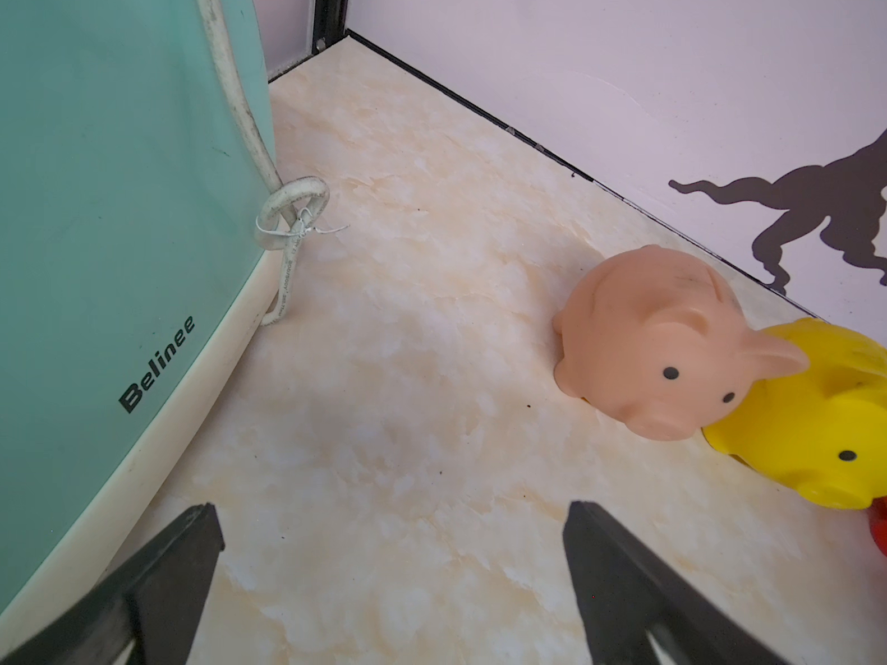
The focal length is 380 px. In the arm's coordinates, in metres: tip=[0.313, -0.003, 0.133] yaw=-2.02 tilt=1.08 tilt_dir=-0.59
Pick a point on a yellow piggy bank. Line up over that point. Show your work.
Yellow piggy bank: at (824, 428)
Spot straight below the gripper: (325, 557)
Offset right in the picture ≈ 0.291 m
Offset up in the picture ≈ 0.062 m
Picture right, in the arm's axes = (cos(yaw), sin(yaw)) = (cos(-2.02), sin(-2.02)) = (-0.434, -0.901)
Picture up, in the arm's axes = (-sin(yaw), cos(yaw)) = (0.901, -0.434)
Move = offset right · picture right + offset up · picture up = 0.291 · (-0.434, -0.901) + 0.062 · (0.901, -0.434) = (-0.070, -0.289) m
New position = tip + move = (0.313, -0.003) + (-0.070, -0.289) = (0.243, -0.292) m
Distance to move = √((-0.070)² + (-0.289)²) = 0.297 m
Already lined up (within 0.02 m)? 0.297 ≥ 0.02, so no
